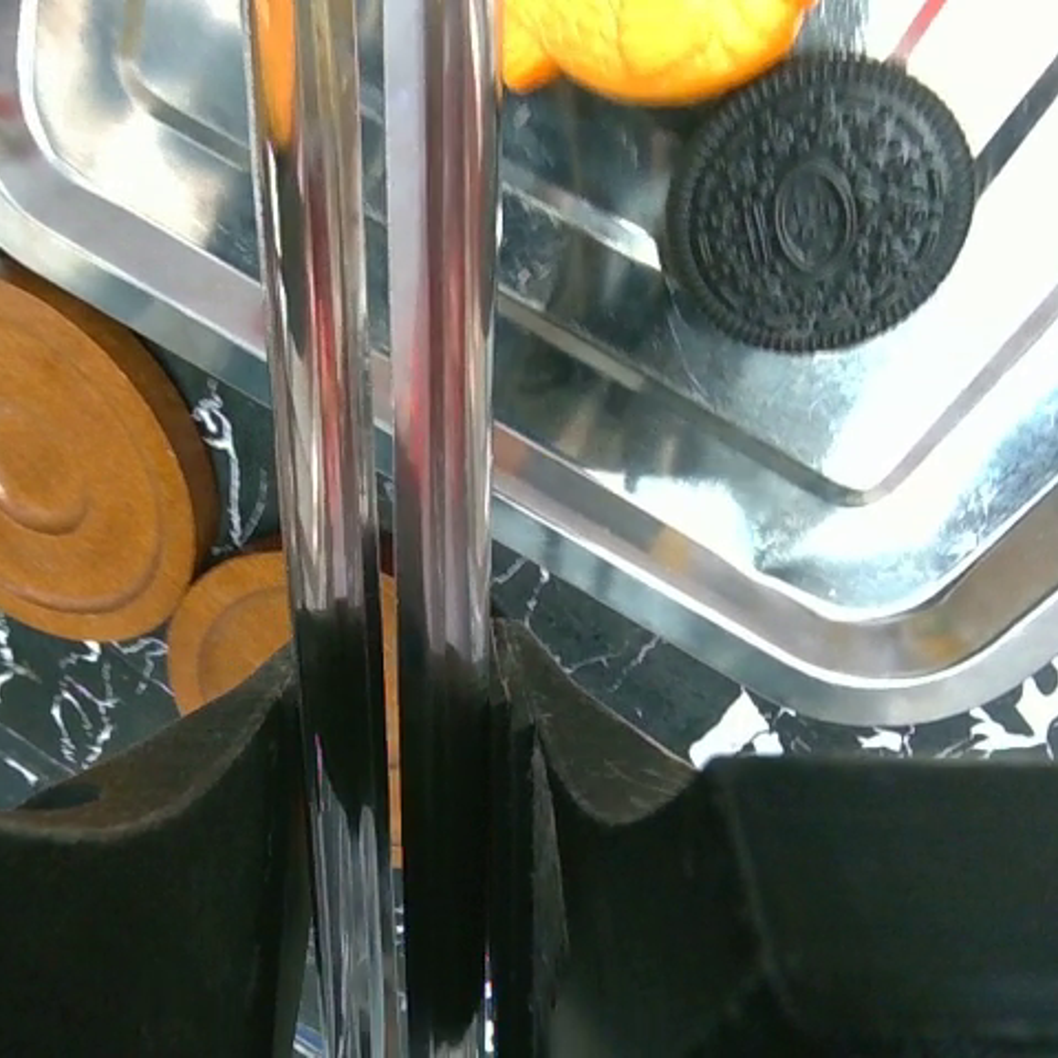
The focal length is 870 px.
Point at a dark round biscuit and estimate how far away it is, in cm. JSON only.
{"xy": [818, 210], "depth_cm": 13.4}
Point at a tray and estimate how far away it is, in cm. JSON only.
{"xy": [878, 527], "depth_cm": 17.1}
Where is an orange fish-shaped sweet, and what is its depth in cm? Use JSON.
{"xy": [653, 54], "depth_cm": 12.6}
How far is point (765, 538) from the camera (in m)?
0.180
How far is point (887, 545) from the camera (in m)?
0.172
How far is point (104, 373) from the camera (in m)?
0.201
